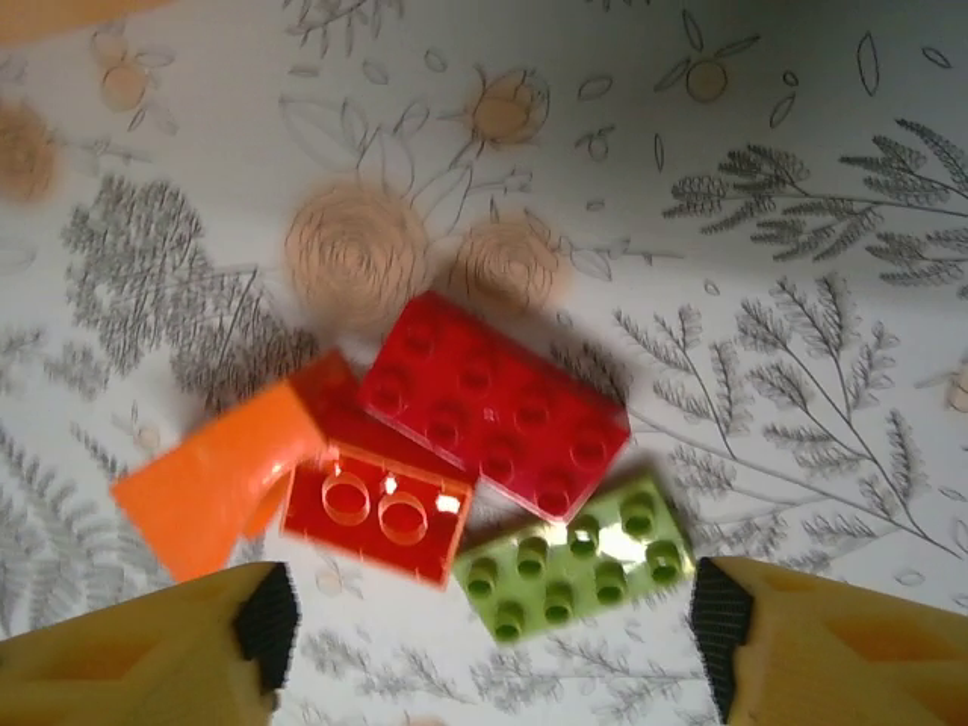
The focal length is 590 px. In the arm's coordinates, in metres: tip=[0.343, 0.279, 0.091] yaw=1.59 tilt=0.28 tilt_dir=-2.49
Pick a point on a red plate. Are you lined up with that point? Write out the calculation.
Red plate: pixel (498, 401)
Spot straight below the gripper: (529, 458)
Offset right in the picture ~ -0.008 m
Offset up in the picture ~ 0.015 m
Picture right, in the arm's axes = (cos(yaw), sin(yaw)) = (cos(1.59), sin(1.59)) = (-0.019, 1.000)
Picture up, in the arm's axes = (-sin(yaw), cos(yaw)) = (-1.000, -0.019)
Move = offset right * picture right + offset up * picture up = -0.008 * (-0.019, 1.000) + 0.015 * (-1.000, -0.019) = (-0.015, -0.008) m
New position = tip + move = (0.343, 0.279) + (-0.015, -0.008) = (0.328, 0.271) m
Distance to move = sqrt((-0.015)**2 + (-0.008)**2) = 0.017 m
Lined up (within 0.02 m)? 0.017 < 0.02, so yes
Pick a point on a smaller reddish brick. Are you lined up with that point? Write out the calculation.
Smaller reddish brick: pixel (377, 515)
Spot straight below the gripper: (529, 458)
Offset right in the picture ~ -0.041 m
Offset up in the picture ~ -0.017 m
Picture right, in the arm's axes = (cos(yaw), sin(yaw)) = (cos(1.59), sin(1.59)) = (-0.019, 1.000)
Picture up, in the arm's axes = (-sin(yaw), cos(yaw)) = (-1.000, -0.019)
Move = offset right * picture right + offset up * picture up = -0.041 * (-0.019, 1.000) + (-0.017) * (-1.000, -0.019) = (0.018, -0.041) m
New position = tip + move = (0.343, 0.279) + (0.018, -0.041) = (0.361, 0.238) m
Distance to move = sqrt(0.018**2 + (-0.041)**2) = 0.045 m
Lined up (within 0.02 m)? 0.045 >= 0.02, so no
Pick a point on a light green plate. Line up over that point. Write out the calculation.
Light green plate: pixel (577, 560)
Spot straight below the gripper: (529, 458)
Offset right in the picture ~ 0.011 m
Offset up in the picture ~ -0.033 m
Picture right, in the arm's axes = (cos(yaw), sin(yaw)) = (cos(1.59), sin(1.59)) = (-0.019, 1.000)
Picture up, in the arm's axes = (-sin(yaw), cos(yaw)) = (-1.000, -0.019)
Move = offset right * picture right + offset up * picture up = 0.011 * (-0.019, 1.000) + (-0.033) * (-1.000, -0.019) = (0.033, 0.012) m
New position = tip + move = (0.343, 0.279) + (0.033, 0.012) = (0.376, 0.291) m
Distance to move = sqrt(0.033**2 + 0.012**2) = 0.035 m
Already lined up (within 0.02 m)? 0.035 >= 0.02, so no
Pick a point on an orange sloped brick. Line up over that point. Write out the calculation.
Orange sloped brick: pixel (218, 484)
Spot straight below the gripper: (529, 458)
Offset right in the picture ~ -0.078 m
Offset up in the picture ~ -0.006 m
Picture right, in the arm's axes = (cos(yaw), sin(yaw)) = (cos(1.59), sin(1.59)) = (-0.019, 1.000)
Picture up, in the arm's axes = (-sin(yaw), cos(yaw)) = (-1.000, -0.019)
Move = offset right * picture right + offset up * picture up = -0.078 * (-0.019, 1.000) + (-0.006) * (-1.000, -0.019) = (0.007, -0.078) m
New position = tip + move = (0.343, 0.279) + (0.007, -0.078) = (0.350, 0.201) m
Distance to move = sqrt(0.007**2 + (-0.078)**2) = 0.078 m
Already lined up (within 0.02 m)? 0.078 >= 0.02, so no
